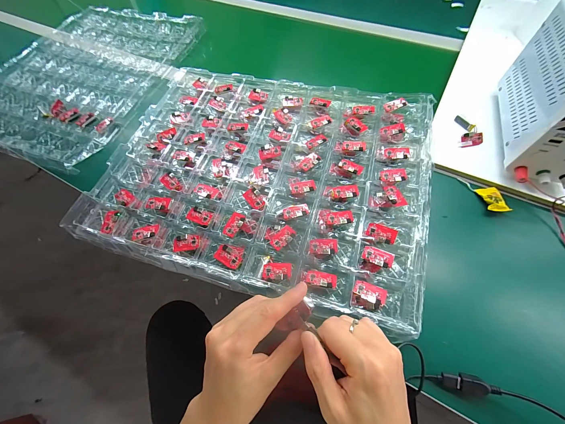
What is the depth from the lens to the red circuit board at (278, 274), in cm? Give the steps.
Edges: (261, 273), (291, 273)
Physical size parallel to the image plane ≈ 3.8 cm
Apparent size = 291 − 261 = 30 px
Focal length ≈ 240 px
Depth = focal length × physical size / apparent size = 240 × 3.8 / 30 = 30.4 cm
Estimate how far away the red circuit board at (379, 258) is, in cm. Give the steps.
Edges: (362, 251), (393, 262)
Physical size parallel to the image plane ≈ 4.1 cm
Apparent size = √((393 − 362)² + (262 − 251)²) = 33 px
Depth = focal length × physical size / apparent size = 240 × 4.1 / 33 = 29.8 cm
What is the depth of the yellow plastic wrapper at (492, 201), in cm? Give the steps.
Edges: (474, 189), (511, 210)
Physical size parallel to the image plane ≈ 6.2 cm
Apparent size = √((511 − 474)² + (210 − 189)²) = 43 px
Depth = focal length × physical size / apparent size = 240 × 6.2 / 43 = 34.6 cm
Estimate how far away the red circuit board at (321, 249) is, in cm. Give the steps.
Edges: (308, 248), (338, 248)
Physical size parallel to the image plane ≈ 3.9 cm
Apparent size = 338 − 308 = 30 px
Depth = focal length × physical size / apparent size = 240 × 3.9 / 30 = 31.2 cm
